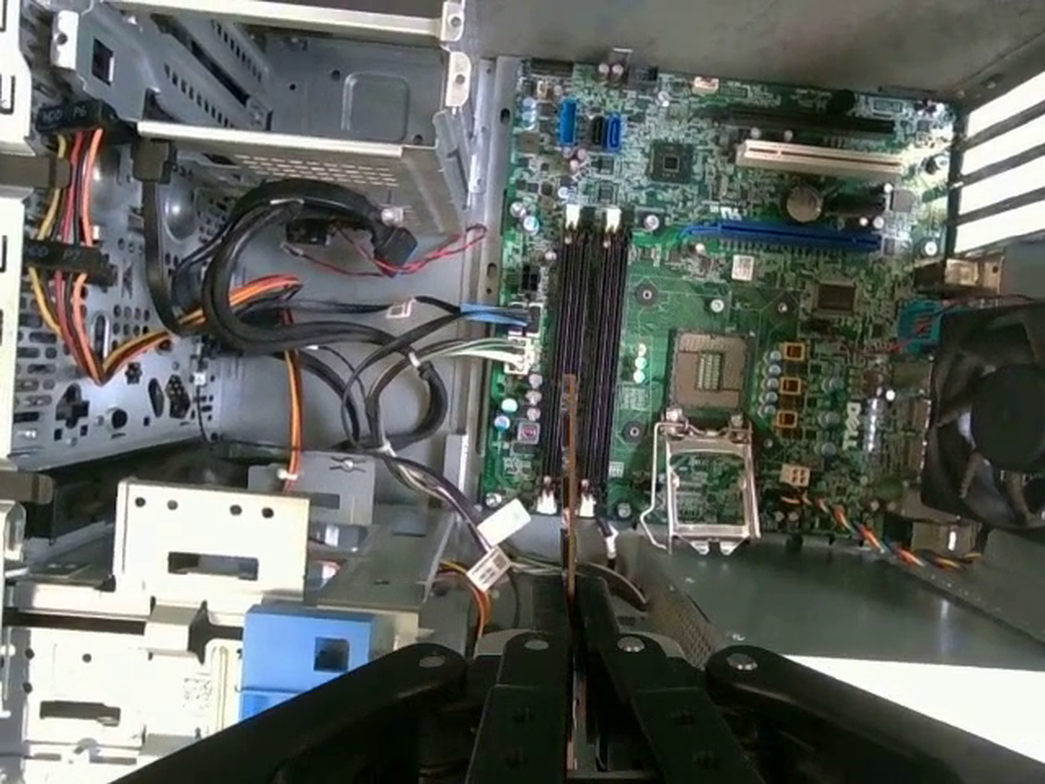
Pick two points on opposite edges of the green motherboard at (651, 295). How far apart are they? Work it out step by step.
Actual span ≈ 23.0 cm
Opposite edges: (501, 283), (929, 319)
Span in pixels = √((929 − 501)² + (319 − 283)²) = 430 px
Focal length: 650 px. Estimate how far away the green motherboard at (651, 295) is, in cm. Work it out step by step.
Distance = focal length × actual span / span in pixels = 650 × 23.0 / 430 = 34.8 cm
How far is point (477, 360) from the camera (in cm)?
35.2
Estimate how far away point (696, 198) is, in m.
0.346
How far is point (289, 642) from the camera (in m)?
0.195
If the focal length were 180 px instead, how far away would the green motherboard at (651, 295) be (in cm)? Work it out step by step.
Distance = focal length × actual span / span in pixels = 180 × 23.0 / 430 = 9.6 cm
